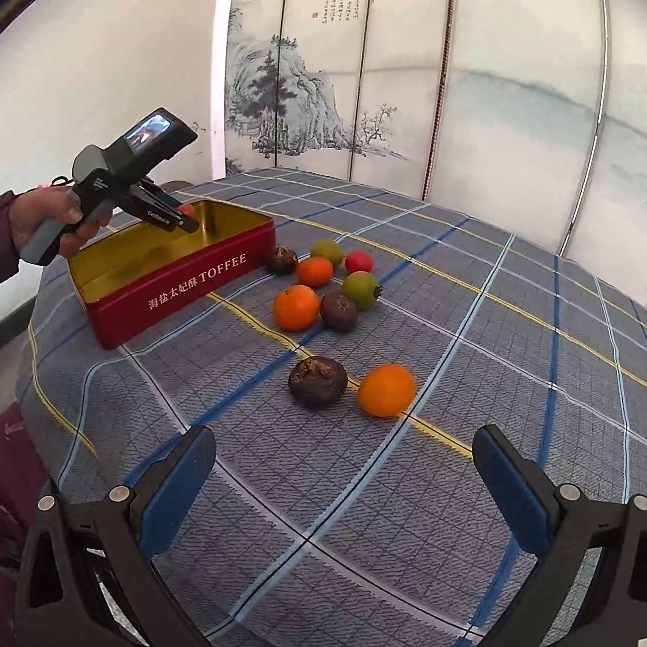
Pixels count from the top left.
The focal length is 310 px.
If a grayscale depth render shows close things white and distant things black, which would be whiter, the red fruit at x=358, y=261 or the dark brown wrinkled fruit at x=316, y=380?
The dark brown wrinkled fruit.

Suppose the wrist-camera picture is spun 180 degrees. Of the dark brown wrinkled fruit at x=316, y=380 or the red fruit at x=358, y=261, which ends up closer to the image's top?
The dark brown wrinkled fruit.

